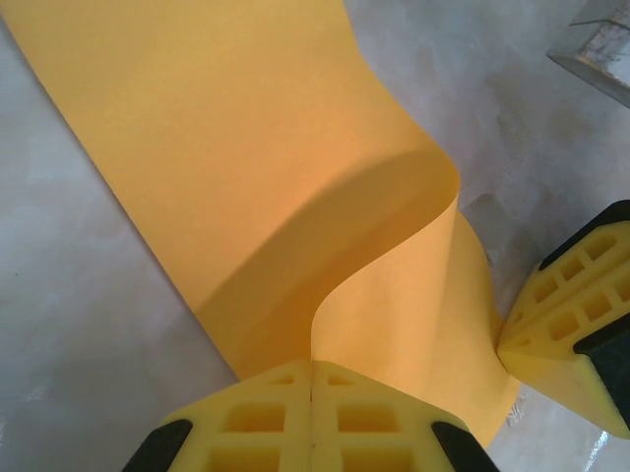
What's the range from the camera to the point at <545, 301>? 0.13 m
Depth of the point at <527, 154> from the viewer? 0.17 m
From this vantage point, how far off is the point at <608, 245>? 0.12 m
